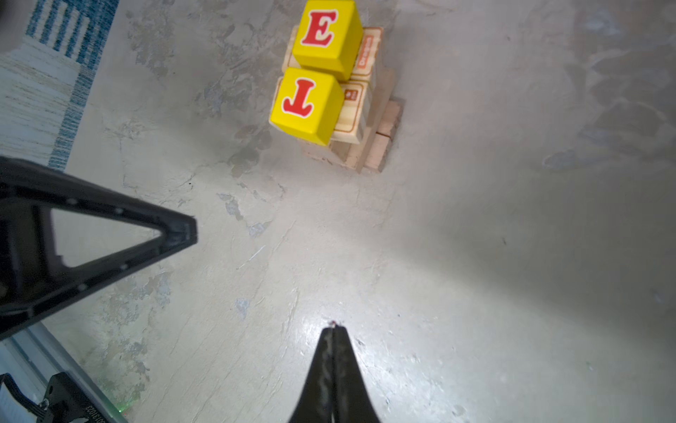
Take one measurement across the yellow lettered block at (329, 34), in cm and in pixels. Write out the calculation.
Actual size ≈ 3.4 cm
Opposite edges: (299, 26), (360, 44)
Size in the image = √((360 - 299)² + (44 - 26)²) = 64 px
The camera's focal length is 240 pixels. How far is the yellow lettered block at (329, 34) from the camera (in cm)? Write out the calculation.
Depth = focal length · actual size / size in the image = 240 · 3.4 / 64 = 12.8 cm
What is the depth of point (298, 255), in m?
0.215
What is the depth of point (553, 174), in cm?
15.9
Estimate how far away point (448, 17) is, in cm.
19.2
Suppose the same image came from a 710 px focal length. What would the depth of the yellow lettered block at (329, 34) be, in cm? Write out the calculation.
Depth = focal length · actual size / size in the image = 710 · 3.4 / 64 = 37.7 cm
